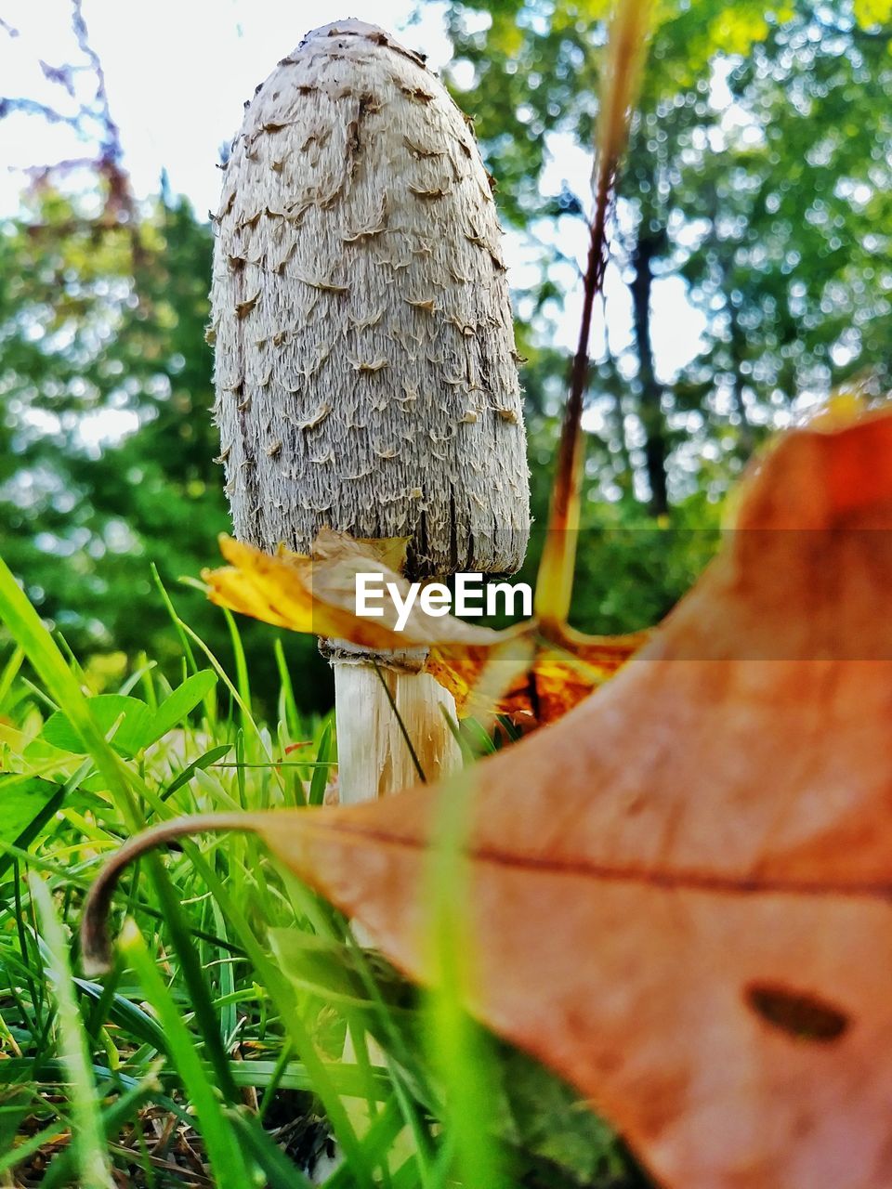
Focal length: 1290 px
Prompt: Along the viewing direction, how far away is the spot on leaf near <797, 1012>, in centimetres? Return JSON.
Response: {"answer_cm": 10.5}

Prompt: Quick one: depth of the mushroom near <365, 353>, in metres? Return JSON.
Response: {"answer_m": 0.226}

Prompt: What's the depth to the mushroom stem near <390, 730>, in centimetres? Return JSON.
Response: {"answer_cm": 24.0}

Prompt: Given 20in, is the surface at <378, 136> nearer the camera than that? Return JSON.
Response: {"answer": true}

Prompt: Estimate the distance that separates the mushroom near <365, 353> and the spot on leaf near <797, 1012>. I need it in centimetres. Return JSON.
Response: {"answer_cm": 15.0}

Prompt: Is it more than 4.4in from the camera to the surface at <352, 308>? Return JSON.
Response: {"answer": true}

